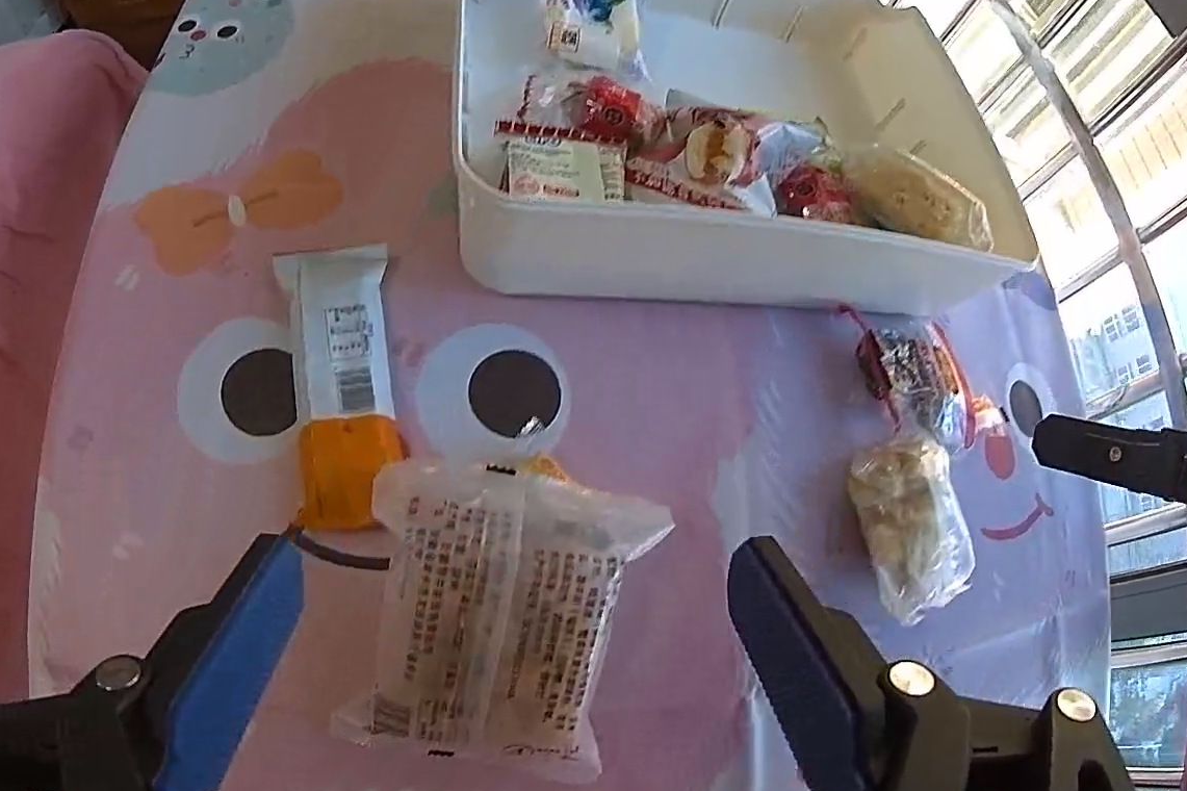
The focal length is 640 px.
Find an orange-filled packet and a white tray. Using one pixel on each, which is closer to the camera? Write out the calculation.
Orange-filled packet: at (341, 359), depth: about 26.0 cm
White tray: at (751, 21), depth: about 38.5 cm
Compare the depths: 26.0 < 38.5
Answer: orange-filled packet
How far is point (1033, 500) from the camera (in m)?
0.302
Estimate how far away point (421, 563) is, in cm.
20.2
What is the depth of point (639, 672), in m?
0.248
